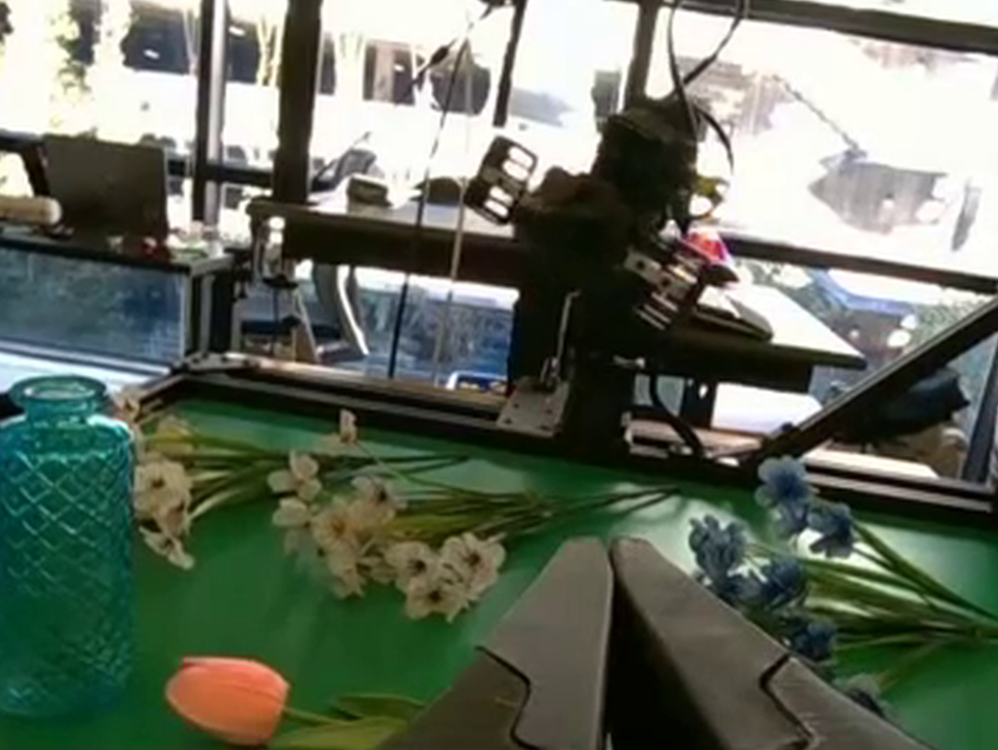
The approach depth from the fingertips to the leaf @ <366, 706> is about 235 millimeters.
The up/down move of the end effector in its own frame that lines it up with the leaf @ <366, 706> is 200 millimeters down.
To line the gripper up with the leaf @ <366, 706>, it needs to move 82 millimeters to the left.
